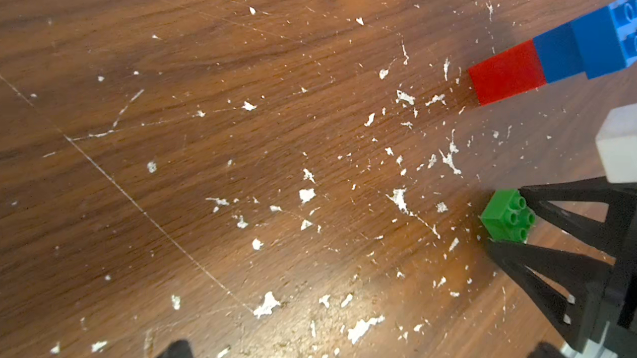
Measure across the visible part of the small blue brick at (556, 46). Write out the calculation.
True size ≈ 3.1 cm
Opposite edges: (551, 30), (567, 77)
Size in the image = √((567 − 551)² + (77 − 30)²) = 50 px
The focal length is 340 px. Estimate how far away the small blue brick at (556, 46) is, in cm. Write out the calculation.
Distance from the camera = focal length × true size / size in the image = 340 × 3.1 / 50 = 21.1 cm
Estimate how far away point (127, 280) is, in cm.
15.1
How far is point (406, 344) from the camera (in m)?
0.225
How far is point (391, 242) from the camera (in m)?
0.228
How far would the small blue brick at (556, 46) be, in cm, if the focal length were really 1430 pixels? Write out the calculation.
Distance from the camera = focal length × true size / size in the image = 1430 × 3.1 / 50 = 88.7 cm
